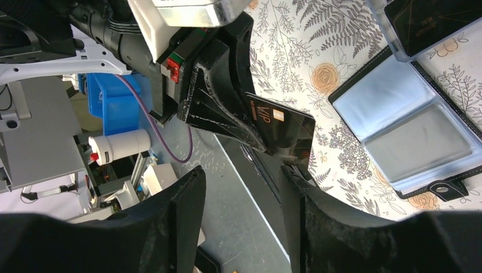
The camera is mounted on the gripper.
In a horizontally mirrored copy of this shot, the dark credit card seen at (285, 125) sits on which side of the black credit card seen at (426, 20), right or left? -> right
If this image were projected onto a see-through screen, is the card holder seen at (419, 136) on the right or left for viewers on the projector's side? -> right
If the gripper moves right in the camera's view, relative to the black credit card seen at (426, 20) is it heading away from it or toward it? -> toward it
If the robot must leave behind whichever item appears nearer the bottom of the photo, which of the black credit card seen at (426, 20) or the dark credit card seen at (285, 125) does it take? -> the black credit card
